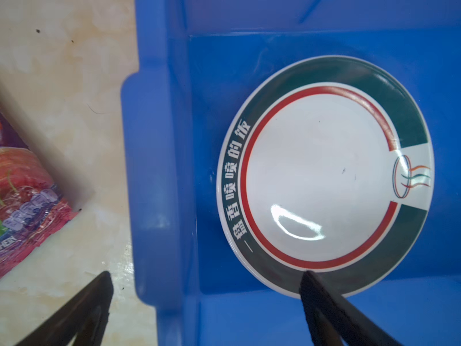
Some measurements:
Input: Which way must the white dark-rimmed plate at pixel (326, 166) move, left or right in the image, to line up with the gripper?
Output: left
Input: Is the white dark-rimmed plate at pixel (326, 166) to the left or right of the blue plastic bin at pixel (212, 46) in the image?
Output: right
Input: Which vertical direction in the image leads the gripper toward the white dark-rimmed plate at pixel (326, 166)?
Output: up
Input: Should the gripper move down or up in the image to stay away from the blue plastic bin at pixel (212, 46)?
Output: down
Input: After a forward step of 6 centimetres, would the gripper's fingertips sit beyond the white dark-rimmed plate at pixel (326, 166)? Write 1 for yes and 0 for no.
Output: 0
